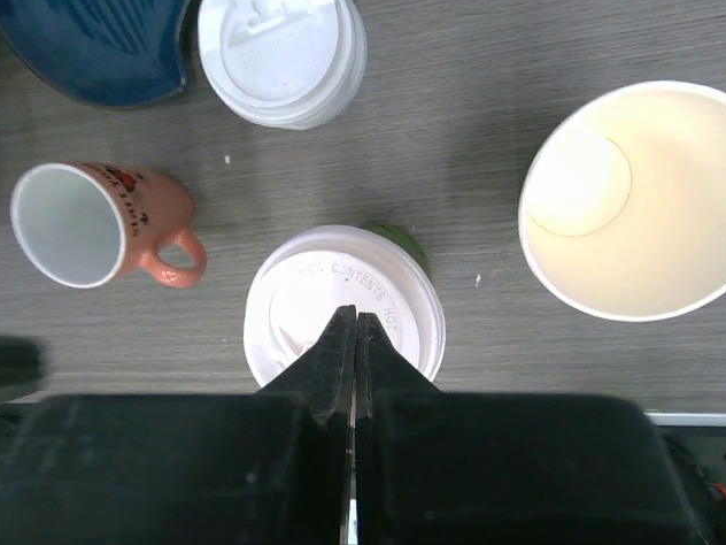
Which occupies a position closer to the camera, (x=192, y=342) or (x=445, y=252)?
(x=445, y=252)

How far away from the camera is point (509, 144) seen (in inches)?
10.53

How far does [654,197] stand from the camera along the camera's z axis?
23.1 centimetres

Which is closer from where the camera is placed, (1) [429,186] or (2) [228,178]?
(1) [429,186]

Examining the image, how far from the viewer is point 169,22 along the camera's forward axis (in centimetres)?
25.9

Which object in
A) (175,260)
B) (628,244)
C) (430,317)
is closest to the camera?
(430,317)

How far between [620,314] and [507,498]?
0.561ft

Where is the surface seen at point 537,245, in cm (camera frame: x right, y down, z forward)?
(7.5, -1.2, 19.2)

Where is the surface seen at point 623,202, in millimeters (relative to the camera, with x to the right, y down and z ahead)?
(152, -41, 260)

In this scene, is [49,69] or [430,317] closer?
[430,317]

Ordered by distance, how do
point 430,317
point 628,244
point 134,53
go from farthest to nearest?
point 134,53, point 628,244, point 430,317

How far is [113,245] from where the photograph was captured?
0.943 feet

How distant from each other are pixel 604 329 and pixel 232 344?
26.2cm

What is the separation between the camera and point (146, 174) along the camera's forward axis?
27.4cm

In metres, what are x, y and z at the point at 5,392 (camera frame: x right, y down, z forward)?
(-0.109, 0.036, 0.136)

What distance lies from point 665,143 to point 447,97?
0.407ft

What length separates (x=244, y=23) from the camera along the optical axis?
23.4cm

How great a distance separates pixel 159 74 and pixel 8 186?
0.587ft

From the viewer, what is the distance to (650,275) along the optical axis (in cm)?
17.6

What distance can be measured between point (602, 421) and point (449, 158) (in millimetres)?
259

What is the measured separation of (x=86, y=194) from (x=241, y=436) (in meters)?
0.298

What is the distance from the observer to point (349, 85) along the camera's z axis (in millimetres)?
261

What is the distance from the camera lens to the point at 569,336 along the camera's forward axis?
292mm
